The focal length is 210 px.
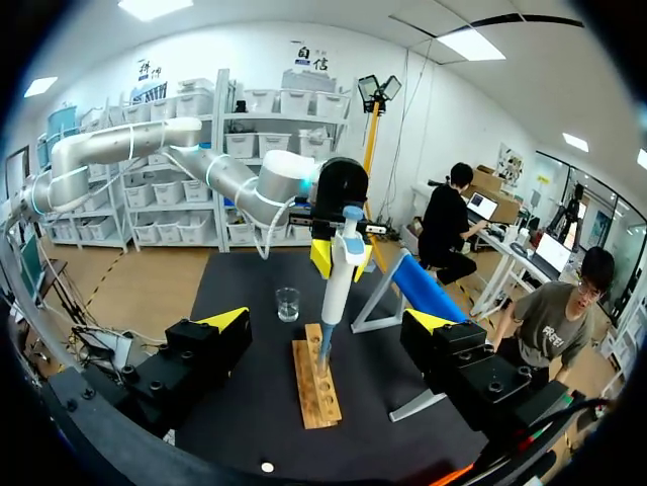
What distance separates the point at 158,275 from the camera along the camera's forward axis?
5.077 feet

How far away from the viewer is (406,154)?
256.5 centimetres

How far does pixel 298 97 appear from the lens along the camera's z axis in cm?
156.2

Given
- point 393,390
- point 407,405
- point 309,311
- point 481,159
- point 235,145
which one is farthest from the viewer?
point 481,159

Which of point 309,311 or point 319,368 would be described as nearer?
point 319,368

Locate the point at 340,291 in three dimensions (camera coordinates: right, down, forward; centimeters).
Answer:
(1.3, 5.6, 21.9)

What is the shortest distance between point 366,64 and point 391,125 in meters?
0.85

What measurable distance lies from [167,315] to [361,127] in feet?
8.86

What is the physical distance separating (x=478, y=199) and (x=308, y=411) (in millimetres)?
2327

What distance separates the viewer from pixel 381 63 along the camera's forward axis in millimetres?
1886

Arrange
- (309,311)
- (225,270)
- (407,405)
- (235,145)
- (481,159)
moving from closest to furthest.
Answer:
(407,405) → (309,311) → (225,270) → (235,145) → (481,159)

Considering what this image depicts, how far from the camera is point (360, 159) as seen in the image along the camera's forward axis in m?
2.44

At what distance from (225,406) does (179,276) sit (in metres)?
1.74

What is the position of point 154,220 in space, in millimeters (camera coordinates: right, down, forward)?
(-1925, -186, 1786)

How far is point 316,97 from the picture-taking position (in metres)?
1.58

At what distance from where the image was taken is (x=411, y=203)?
2936 millimetres

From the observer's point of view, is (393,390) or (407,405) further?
(393,390)

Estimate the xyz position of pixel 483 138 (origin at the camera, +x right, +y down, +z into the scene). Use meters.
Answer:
(2.710, -1.713, 2.674)

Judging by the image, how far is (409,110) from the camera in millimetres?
2274

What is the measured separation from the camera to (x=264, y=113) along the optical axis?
60.45 inches

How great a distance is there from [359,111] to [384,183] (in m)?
0.99

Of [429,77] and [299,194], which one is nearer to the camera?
[299,194]

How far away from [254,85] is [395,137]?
180.5 cm
